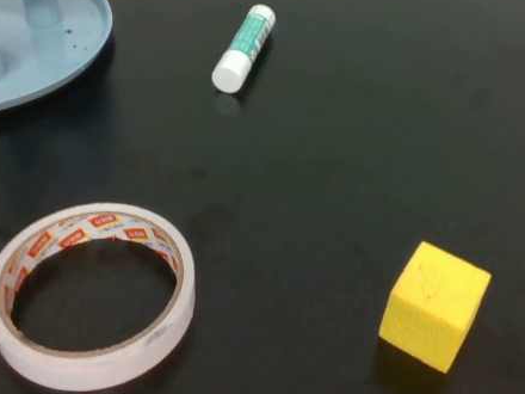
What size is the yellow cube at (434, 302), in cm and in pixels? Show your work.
True size ≈ 5.3 cm
Edges: (408, 355), (457, 257)
Apparent size = √((457 - 408)² + (355 - 257)²) = 110 px
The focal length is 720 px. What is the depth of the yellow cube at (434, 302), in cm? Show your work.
Distance from the camera = focal length · true size / apparent size = 720 · 5.3 / 110 = 34.7 cm
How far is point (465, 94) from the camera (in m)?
0.52
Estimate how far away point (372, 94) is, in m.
0.51
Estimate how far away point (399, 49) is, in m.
0.55
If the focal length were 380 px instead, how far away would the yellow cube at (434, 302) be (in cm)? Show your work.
Distance from the camera = focal length · true size / apparent size = 380 · 5.3 / 110 = 18.3 cm
